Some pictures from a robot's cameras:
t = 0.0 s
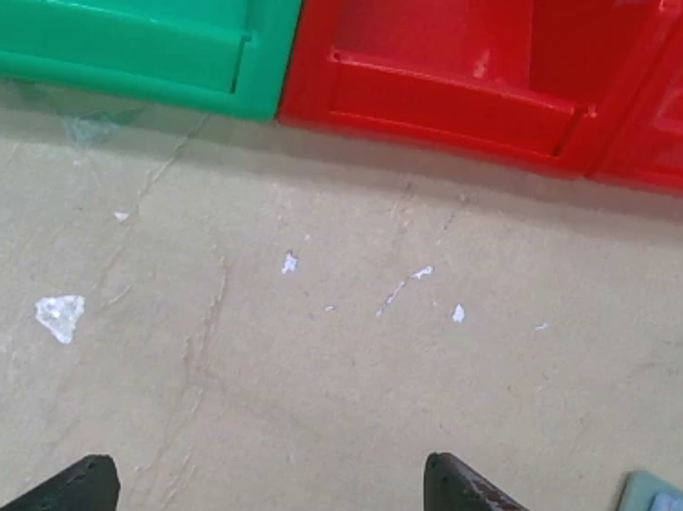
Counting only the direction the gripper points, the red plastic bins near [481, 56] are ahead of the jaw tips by 0.206 m.
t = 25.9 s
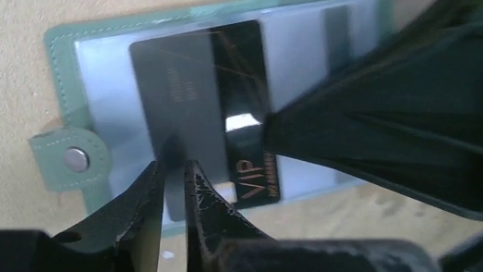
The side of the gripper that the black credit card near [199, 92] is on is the right.
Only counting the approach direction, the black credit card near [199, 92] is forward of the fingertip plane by 0.029 m.
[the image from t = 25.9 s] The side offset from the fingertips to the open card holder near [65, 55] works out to 0.043 m left.
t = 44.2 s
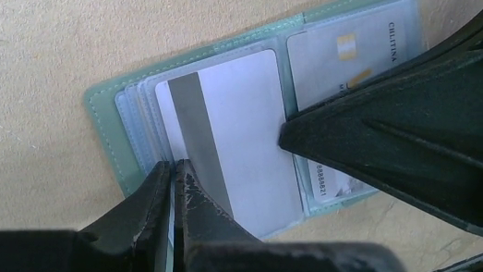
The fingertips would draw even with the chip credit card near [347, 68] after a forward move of 0.046 m.
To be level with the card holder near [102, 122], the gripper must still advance 0.016 m.
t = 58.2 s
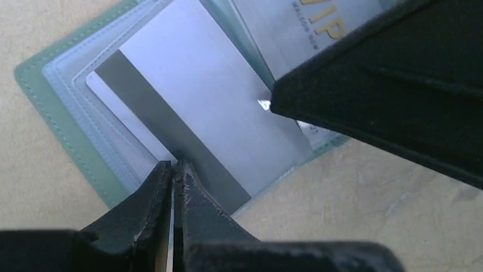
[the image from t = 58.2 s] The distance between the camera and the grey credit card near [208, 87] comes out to 0.152 m.
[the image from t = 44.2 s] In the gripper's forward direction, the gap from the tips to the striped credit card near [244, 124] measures 0.020 m.
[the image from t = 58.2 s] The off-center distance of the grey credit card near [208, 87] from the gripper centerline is 0.014 m right.
